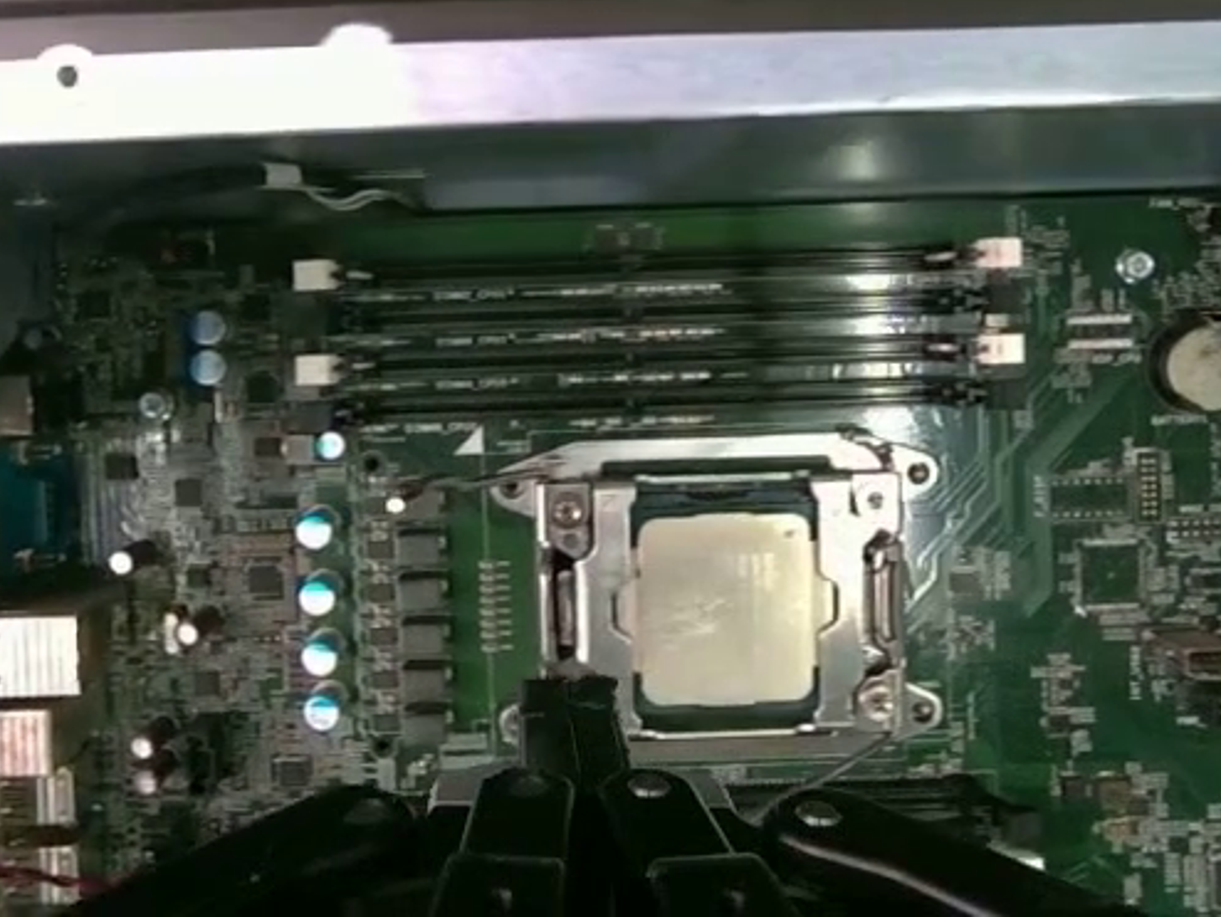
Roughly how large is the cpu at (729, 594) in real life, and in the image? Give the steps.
True size ≈ 4.5 cm
Edges: (729, 512), (729, 708)
Size in the image = 708 - 512 = 196 px
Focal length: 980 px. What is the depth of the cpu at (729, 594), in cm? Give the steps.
Depth = focal length · true size / size in the image = 980 · 4.5 / 196 = 22.5 cm
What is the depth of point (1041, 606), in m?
0.23
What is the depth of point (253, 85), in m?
0.08
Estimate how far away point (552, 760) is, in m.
0.13
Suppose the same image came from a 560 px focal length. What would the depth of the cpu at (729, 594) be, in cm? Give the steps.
Depth = focal length · true size / size in the image = 560 · 4.5 / 196 = 12.9 cm
